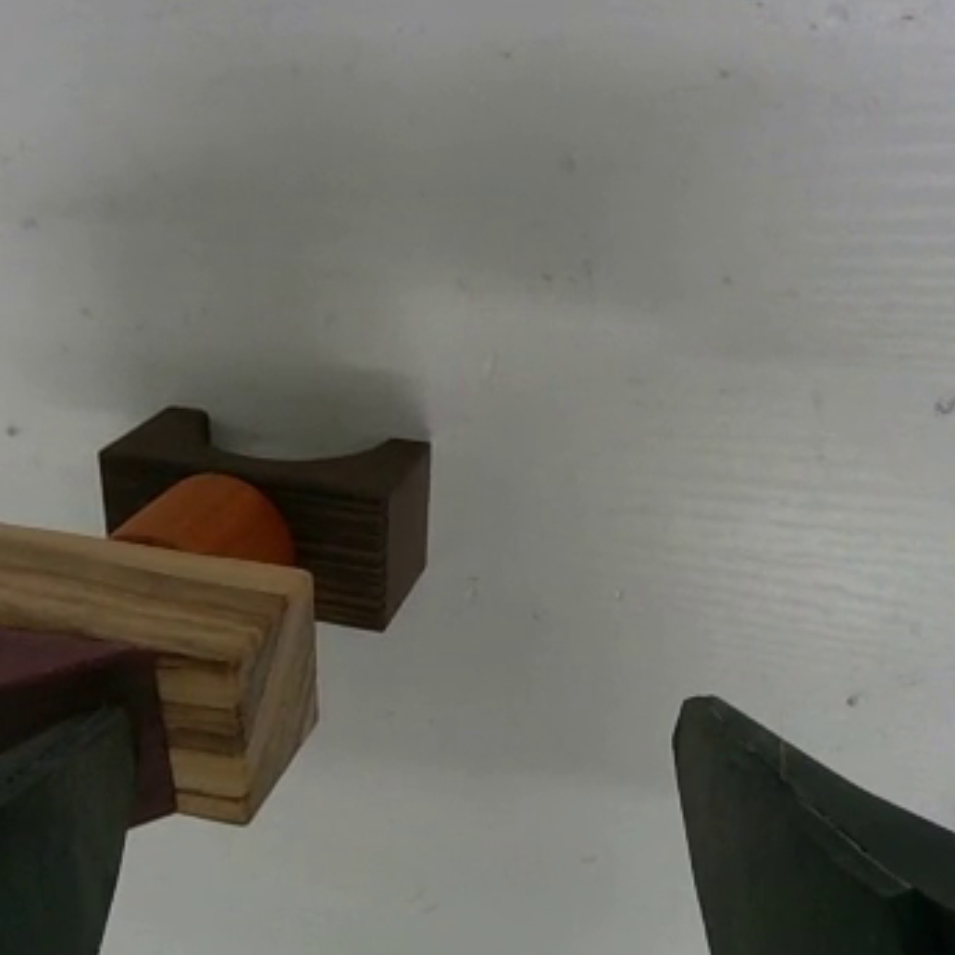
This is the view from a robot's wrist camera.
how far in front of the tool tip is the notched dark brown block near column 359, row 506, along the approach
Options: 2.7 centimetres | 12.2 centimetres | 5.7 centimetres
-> 5.7 centimetres
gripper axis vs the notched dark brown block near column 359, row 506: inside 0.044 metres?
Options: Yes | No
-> Yes
